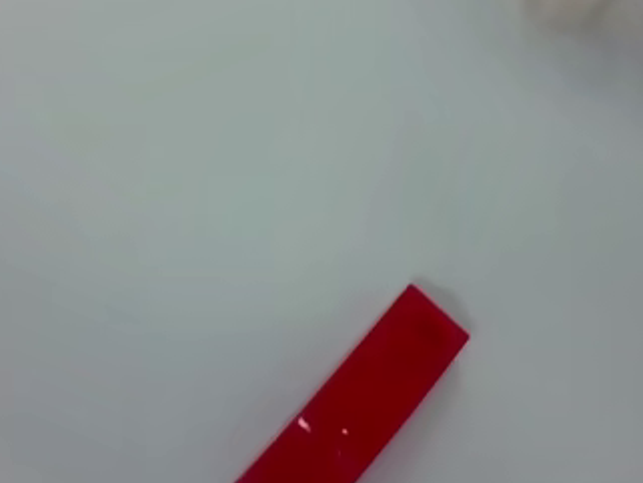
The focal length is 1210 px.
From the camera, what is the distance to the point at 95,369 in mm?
221

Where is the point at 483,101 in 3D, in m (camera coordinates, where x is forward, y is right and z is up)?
(0.250, 0.033, 0.029)

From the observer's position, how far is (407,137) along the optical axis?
245mm

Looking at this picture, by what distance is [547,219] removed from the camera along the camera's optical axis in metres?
0.246

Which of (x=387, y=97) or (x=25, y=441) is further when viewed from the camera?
(x=387, y=97)

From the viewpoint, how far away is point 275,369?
227mm

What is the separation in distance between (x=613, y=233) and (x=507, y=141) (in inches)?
1.11

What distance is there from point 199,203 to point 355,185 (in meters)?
0.031

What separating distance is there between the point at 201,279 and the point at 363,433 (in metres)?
0.043

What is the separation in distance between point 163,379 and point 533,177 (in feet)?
0.280

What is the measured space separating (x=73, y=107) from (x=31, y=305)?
4.0cm

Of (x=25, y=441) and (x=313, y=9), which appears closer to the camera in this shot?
(x=25, y=441)

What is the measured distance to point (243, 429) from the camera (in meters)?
0.223

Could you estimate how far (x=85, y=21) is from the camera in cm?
23.9

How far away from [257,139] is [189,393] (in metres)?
0.052

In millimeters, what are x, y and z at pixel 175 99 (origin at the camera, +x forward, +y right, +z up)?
(238, -29, 28)

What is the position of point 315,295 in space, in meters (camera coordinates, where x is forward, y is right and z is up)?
(0.233, -0.001, -0.010)

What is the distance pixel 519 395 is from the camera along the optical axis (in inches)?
9.24

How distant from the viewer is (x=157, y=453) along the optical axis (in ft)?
0.720

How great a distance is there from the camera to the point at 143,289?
227 millimetres
